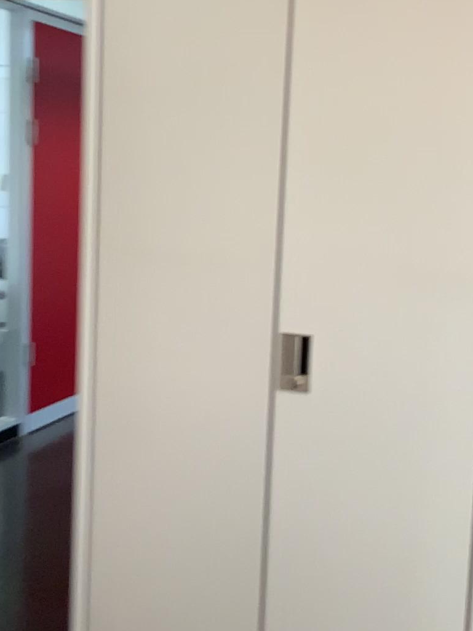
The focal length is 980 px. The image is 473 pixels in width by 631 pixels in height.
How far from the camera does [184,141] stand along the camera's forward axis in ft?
7.25

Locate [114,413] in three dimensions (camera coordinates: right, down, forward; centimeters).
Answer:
(-29, 24, 235)

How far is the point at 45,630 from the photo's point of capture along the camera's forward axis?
2943 millimetres

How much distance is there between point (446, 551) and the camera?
211cm

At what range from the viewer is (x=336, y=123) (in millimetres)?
2080

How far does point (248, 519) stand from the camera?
227 centimetres

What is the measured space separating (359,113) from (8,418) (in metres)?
3.38

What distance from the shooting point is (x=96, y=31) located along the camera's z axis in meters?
2.25

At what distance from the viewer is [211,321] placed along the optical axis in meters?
2.24

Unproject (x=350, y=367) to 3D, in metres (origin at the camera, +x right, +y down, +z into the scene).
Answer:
(0.25, 0.11, 2.14)

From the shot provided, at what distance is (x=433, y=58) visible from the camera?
2.00 m

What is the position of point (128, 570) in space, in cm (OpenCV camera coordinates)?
(-26, 62, 240)

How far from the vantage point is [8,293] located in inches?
194
